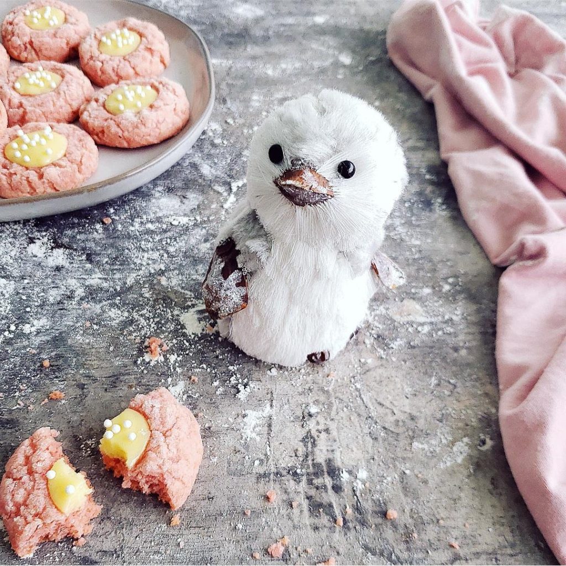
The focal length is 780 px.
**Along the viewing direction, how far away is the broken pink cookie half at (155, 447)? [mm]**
300 millimeters

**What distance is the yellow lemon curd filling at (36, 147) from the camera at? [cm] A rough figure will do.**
39 centimeters

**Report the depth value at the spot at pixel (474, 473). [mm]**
323 millimeters

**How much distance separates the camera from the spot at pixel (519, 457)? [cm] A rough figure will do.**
32 centimeters

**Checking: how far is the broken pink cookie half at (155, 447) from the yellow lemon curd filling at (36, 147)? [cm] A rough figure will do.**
17 centimeters

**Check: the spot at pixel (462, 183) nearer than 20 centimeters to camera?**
no

